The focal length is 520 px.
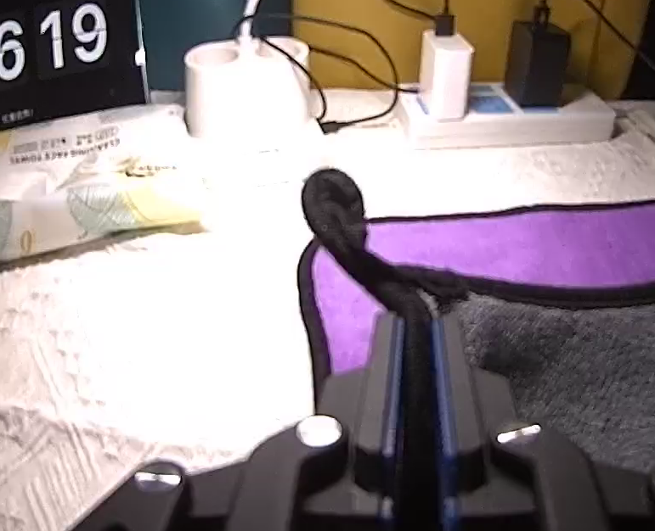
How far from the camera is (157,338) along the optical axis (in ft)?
0.820

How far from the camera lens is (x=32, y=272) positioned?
0.916 feet

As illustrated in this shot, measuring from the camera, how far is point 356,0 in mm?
388

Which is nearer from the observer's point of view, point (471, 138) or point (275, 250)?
point (275, 250)

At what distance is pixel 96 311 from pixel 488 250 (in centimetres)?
22.2

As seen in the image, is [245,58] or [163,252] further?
[245,58]

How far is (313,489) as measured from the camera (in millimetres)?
75

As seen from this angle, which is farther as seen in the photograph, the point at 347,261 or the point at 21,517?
the point at 21,517

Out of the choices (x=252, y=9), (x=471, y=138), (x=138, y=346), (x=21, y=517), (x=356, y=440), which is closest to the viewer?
(x=356, y=440)

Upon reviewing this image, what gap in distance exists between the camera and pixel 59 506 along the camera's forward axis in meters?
0.180

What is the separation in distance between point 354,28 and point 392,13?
34 millimetres

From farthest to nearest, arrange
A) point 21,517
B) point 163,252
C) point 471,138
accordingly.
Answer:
1. point 471,138
2. point 163,252
3. point 21,517

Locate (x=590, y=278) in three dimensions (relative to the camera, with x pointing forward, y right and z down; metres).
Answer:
(0.271, 0.148, 0.010)

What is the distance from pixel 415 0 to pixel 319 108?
0.122 m

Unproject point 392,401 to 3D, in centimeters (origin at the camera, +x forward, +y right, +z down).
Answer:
(8.9, 1.1, 2.4)

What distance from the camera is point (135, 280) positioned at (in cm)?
27.8

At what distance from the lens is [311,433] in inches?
3.18

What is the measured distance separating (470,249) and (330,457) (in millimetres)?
233

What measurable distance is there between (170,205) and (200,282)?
0.052 meters

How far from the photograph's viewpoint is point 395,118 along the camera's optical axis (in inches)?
16.41

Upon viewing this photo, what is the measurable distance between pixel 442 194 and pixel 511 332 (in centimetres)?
22.7

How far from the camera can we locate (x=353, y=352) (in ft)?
0.794

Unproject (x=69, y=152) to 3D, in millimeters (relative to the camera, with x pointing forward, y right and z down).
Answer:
(305, -171, -67)
